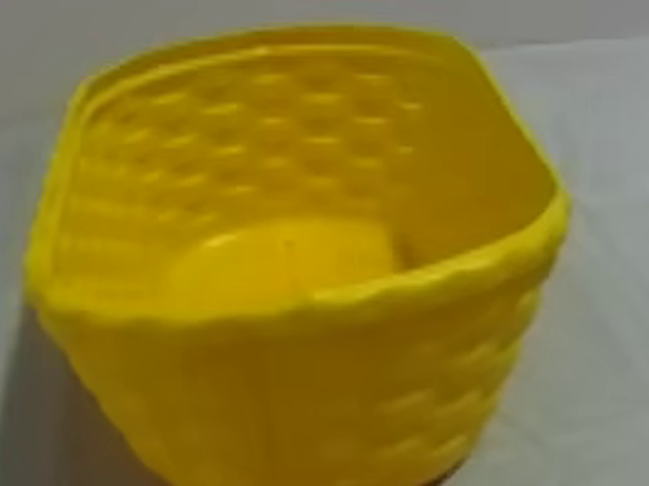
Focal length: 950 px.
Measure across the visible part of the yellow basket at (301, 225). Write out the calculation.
Actual span ~ 17.6 cm
Edge pixels: (28, 269), (547, 269)
Span in pixels = 547 - 28 = 519 px
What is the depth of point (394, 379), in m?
0.307
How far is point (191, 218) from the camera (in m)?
0.499
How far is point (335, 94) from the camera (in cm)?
47.2
